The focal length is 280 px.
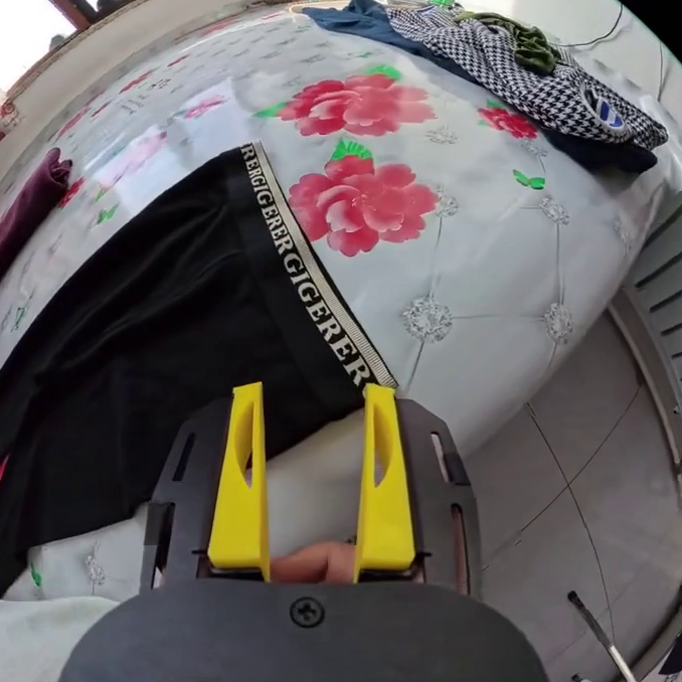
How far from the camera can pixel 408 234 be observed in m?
0.246

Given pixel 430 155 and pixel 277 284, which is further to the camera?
pixel 430 155

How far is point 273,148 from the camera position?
1.027 ft

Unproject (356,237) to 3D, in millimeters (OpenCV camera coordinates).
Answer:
(16, -93, 250)

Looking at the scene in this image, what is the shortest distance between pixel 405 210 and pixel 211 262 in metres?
0.189

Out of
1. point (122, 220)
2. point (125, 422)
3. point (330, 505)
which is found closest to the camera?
point (330, 505)

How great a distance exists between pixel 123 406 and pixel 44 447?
167mm

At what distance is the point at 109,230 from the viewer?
0.309 m

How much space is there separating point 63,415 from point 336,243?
0.354 metres

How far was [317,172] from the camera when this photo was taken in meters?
0.286

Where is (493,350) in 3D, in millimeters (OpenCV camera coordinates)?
(118, 4, 205)

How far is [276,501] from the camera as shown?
0.174m

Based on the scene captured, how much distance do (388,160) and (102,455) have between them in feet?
1.411

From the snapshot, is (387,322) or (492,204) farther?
(492,204)

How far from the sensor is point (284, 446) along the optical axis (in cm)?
18.8

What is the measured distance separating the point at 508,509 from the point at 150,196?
4.037ft

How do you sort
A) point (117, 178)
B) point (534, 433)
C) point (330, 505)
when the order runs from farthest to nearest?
point (534, 433) → point (117, 178) → point (330, 505)

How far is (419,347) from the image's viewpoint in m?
0.206

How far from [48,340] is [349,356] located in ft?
1.297

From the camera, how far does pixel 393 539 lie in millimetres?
57

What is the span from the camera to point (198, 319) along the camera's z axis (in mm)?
234

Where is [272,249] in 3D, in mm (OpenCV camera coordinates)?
(-60, -85, 250)
